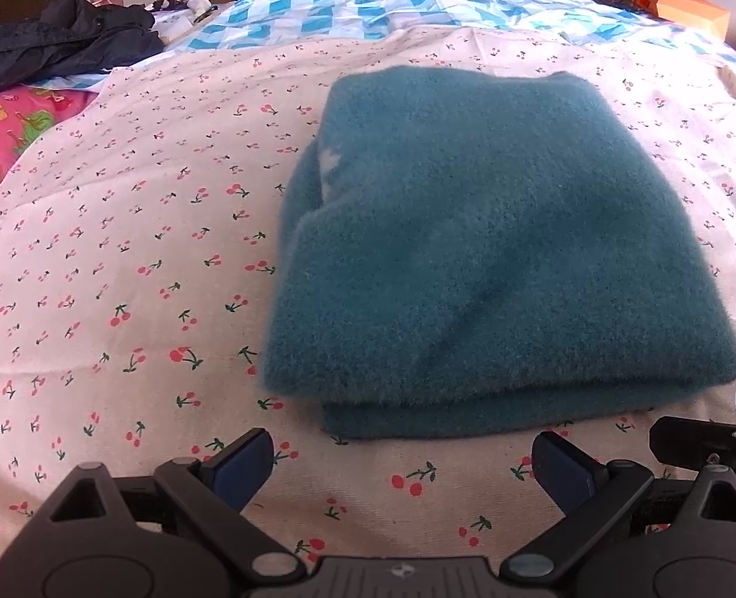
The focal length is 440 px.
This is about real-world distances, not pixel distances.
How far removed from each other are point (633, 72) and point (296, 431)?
2.052 ft

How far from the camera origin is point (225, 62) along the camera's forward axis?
1.781 ft

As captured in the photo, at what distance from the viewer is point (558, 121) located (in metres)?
0.215

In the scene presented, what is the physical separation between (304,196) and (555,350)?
15.7cm

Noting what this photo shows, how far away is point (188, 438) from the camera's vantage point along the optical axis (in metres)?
0.166

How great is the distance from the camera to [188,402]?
0.587 ft

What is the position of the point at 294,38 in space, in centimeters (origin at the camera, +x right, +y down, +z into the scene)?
(-12.2, -41.0, 58.9)

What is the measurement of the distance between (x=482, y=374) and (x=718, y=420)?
0.458 ft

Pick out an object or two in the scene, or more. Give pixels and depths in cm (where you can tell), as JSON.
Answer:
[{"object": "cherry-print sheet", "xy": [124, 255], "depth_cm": 26.3}, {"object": "dark jacket", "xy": [48, 45]}, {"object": "teal fuzzy garment", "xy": [480, 255], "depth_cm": 15.9}, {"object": "blue-and-white checked quilt", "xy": [374, 9], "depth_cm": 70.6}, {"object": "orange box", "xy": [684, 4]}]

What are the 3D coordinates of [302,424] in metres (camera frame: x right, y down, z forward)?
(-0.027, 0.051, 0.172)

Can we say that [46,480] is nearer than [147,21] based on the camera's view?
Yes

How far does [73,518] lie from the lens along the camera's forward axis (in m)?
0.067

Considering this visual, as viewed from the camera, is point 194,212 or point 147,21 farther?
point 147,21

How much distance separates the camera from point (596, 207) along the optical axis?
0.173 m

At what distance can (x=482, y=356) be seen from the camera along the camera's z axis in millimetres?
149

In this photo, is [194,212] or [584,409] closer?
[584,409]

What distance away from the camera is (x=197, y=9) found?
35.19 inches

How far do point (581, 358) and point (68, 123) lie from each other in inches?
23.65
